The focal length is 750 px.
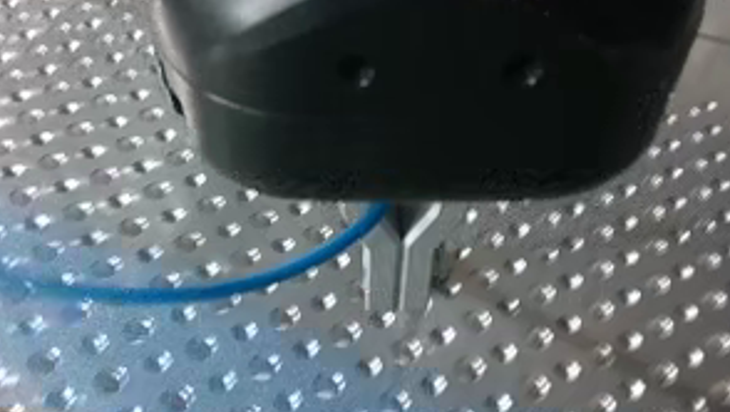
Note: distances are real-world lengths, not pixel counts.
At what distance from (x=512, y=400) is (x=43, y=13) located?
0.874ft

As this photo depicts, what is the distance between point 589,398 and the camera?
23.2 centimetres

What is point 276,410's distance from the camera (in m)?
0.21

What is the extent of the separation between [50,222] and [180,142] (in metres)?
0.06

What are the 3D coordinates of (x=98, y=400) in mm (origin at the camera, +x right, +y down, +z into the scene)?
(-74, 54, 206)

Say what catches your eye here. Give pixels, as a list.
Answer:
- blue cable (177, 291)

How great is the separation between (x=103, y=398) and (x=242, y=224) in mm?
80

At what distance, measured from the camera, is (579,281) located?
0.27 metres

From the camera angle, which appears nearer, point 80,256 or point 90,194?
point 80,256

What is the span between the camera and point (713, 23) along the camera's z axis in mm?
428

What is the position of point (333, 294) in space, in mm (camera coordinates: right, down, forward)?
(-10, 29, 246)

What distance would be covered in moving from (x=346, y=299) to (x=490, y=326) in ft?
0.16

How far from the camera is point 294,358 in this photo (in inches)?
8.89

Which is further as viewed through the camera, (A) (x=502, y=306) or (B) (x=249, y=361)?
(A) (x=502, y=306)

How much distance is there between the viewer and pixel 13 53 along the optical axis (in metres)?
0.32

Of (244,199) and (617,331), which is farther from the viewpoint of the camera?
(244,199)

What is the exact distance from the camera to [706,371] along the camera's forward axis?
24.6cm

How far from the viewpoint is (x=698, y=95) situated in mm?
371
